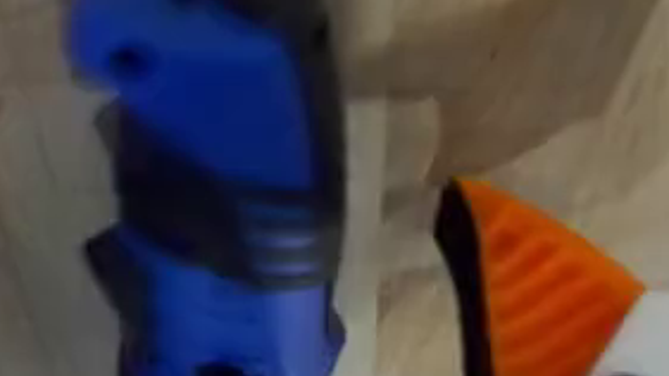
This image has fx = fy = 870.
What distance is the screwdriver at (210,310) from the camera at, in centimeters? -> 17.2 cm
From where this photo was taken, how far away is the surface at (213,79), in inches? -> 6.6 in
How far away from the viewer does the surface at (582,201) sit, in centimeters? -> 23.8 cm
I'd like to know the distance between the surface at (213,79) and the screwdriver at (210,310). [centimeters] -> 4.6 cm
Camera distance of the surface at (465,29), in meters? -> 0.192 m
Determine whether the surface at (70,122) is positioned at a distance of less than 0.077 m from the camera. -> no
